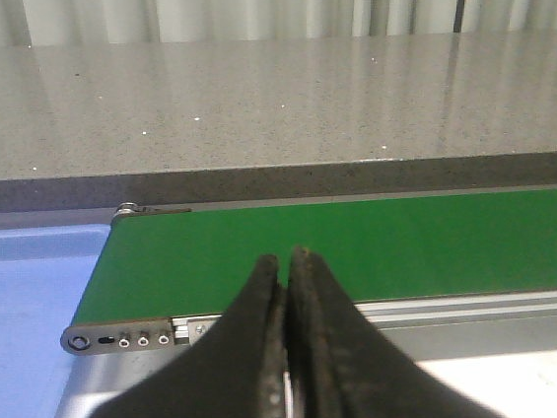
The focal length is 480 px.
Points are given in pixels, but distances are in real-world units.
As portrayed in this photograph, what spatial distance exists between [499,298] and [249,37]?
0.863 m

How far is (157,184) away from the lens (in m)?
0.534

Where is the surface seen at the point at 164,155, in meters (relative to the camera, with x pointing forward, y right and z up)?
(0.561, -0.132, 0.062)

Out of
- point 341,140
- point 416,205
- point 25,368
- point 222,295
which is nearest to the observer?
point 222,295

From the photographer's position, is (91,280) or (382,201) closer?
(91,280)

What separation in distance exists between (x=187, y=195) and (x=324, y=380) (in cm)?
48.4

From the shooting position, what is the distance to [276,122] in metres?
0.637

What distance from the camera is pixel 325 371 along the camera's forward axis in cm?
7.5

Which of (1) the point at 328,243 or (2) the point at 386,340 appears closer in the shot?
(2) the point at 386,340

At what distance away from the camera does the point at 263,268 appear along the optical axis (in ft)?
0.374

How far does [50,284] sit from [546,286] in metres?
0.467

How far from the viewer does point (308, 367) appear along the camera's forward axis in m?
0.087

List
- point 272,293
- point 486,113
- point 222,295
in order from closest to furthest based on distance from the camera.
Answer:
point 272,293 < point 222,295 < point 486,113

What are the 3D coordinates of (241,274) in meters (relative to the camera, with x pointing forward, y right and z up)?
(0.412, -0.031, -0.055)

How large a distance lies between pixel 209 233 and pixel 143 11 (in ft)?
2.543

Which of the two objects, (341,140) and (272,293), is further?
(341,140)

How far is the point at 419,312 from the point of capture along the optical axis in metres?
0.390

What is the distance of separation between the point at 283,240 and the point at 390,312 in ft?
0.387

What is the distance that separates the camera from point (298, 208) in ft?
1.621

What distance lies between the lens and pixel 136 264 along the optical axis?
0.431m

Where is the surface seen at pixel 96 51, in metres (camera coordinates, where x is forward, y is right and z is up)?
(1.012, -0.382, 0.330)

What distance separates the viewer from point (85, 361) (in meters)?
0.423

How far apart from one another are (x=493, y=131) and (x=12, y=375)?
0.564 meters
